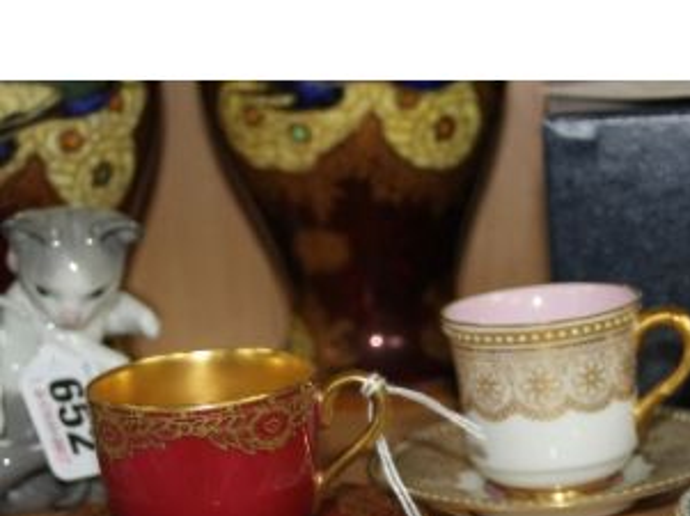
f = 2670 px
(1) From where this photo was taken, how far away is the porcelain saucer near (636, 482), in cm? Leave out the unit.
Solution: 77.2
(2) In this picture, how far from the camera is the red porcelain cup near (218, 459), in cm? Leave out the unit.
Solution: 70.4
(3) Could you estimate how far the white and pink cup near (558, 379) is from the camera, in cm? Leave out the unit.
Solution: 75.6
(4) In this picture, how far from the camera is the decorative vase near (361, 205), in cm? Leave out the unit.
Solution: 84.3
(5) From the camera, how far is the spot at pixel (28, 147), in cm? Leave out the unit.
Solution: 81.4
(6) Depth to the spot at pixel (5, 193), please. (in cm) Leave out the unit.
Solution: 81.8
(7) From where this photo was taken, how far away is the spot at pixel (459, 147), in cm? Leave out the unit.
Solution: 84.2
